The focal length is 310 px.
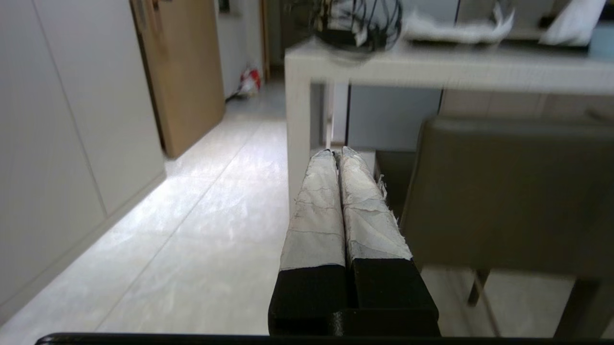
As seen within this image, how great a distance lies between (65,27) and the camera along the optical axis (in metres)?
1.217

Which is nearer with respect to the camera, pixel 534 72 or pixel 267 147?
pixel 534 72

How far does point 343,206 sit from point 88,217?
1609mm

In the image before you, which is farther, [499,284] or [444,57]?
[499,284]

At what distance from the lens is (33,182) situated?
1.105 meters

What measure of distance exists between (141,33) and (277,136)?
1.231 metres

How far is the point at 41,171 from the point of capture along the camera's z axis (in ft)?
3.711

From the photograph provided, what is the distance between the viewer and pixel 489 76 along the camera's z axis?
0.463 m

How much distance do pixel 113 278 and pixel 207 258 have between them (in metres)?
0.362

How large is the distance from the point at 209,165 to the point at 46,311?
4.087 ft

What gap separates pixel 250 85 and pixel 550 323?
3.780 m

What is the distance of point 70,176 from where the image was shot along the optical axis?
1257mm

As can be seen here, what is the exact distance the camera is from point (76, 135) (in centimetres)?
127.7

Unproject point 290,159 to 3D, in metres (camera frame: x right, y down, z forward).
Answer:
(-0.036, -0.029, 0.568)

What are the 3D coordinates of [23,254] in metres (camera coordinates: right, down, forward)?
(-1.024, 0.280, 1.084)

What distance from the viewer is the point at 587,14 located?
599 millimetres

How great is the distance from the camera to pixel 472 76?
1.527 ft

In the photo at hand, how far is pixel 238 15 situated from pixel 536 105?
3.405 metres

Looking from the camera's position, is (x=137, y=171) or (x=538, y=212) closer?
(x=538, y=212)

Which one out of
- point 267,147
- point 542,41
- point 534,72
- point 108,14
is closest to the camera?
point 534,72

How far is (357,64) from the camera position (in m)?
0.480

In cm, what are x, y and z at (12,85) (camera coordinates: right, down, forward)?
(-100.7, -30.5, 102.8)

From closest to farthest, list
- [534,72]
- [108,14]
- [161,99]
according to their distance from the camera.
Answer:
[534,72]
[108,14]
[161,99]
